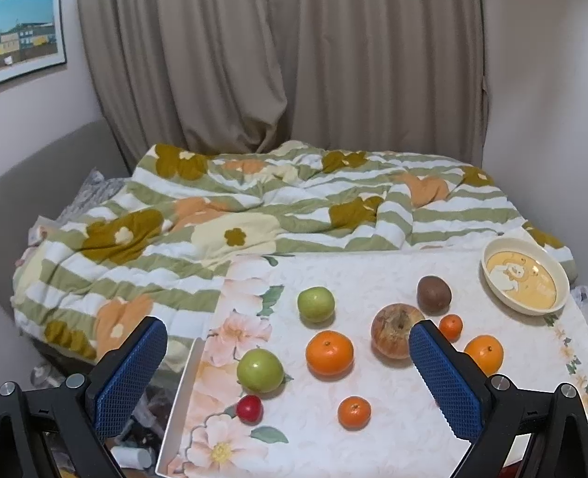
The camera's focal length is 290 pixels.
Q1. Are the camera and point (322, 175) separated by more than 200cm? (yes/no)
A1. no

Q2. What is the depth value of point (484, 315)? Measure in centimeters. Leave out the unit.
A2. 37.0

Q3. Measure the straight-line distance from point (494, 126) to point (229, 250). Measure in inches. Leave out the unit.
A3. 55.6

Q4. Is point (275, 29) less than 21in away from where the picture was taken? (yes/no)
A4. no

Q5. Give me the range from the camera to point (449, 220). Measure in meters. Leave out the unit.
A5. 0.900

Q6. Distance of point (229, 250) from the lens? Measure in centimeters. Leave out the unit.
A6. 84.7

